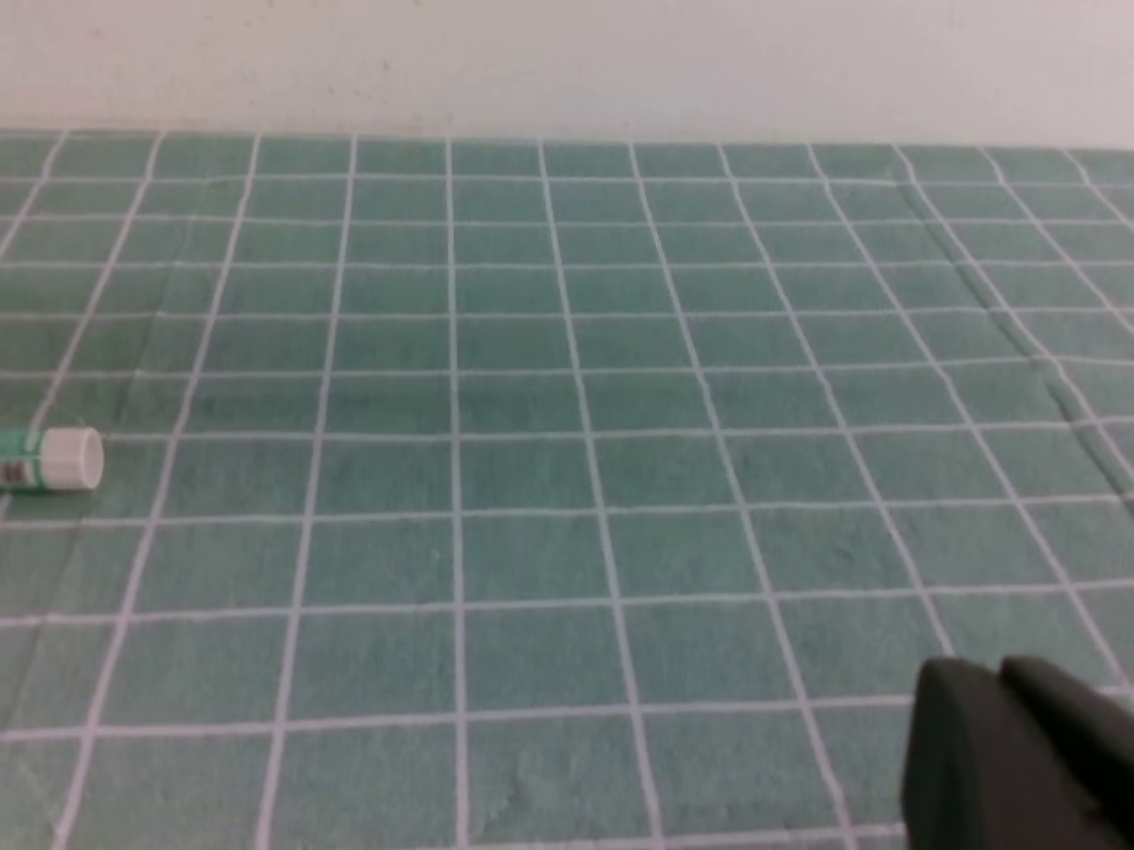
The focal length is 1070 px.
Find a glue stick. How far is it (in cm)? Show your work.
Location: (57, 459)
Opposite edges: (52, 429), (52, 489)
Apparent size = 489 - 429 = 60 px
Actual size ≈ 1.8 cm
Distance = focal length * actual size / apparent size = 1070 * 1.8 / 60 = 32.1 cm
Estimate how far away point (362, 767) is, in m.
0.267
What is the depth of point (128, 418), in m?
0.356
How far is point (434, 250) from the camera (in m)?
0.444
